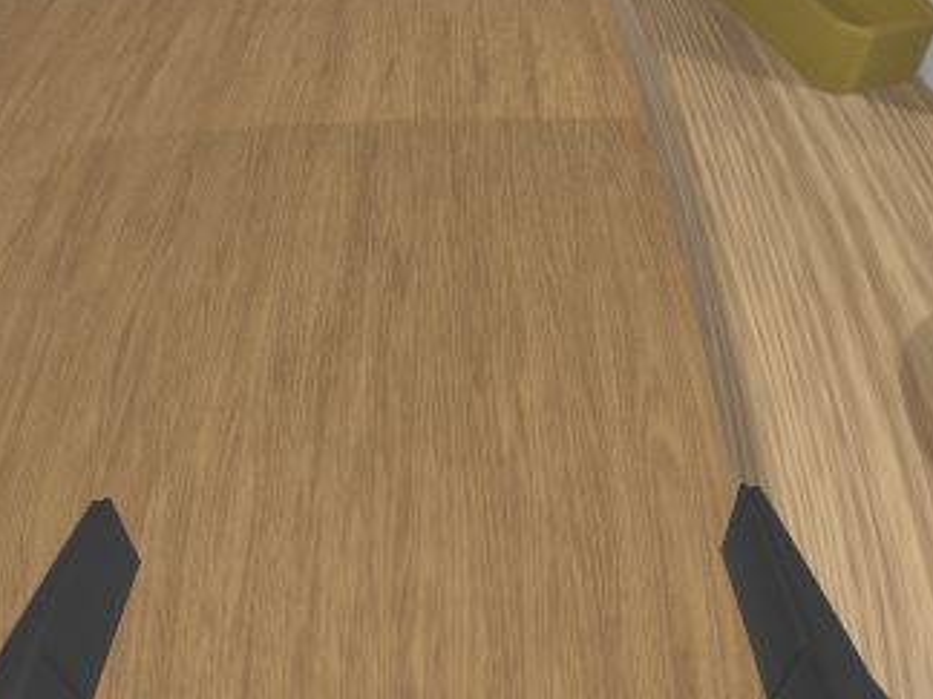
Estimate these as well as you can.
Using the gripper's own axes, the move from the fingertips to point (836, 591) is 90 mm to the right, 42 mm down and 12 mm forward.
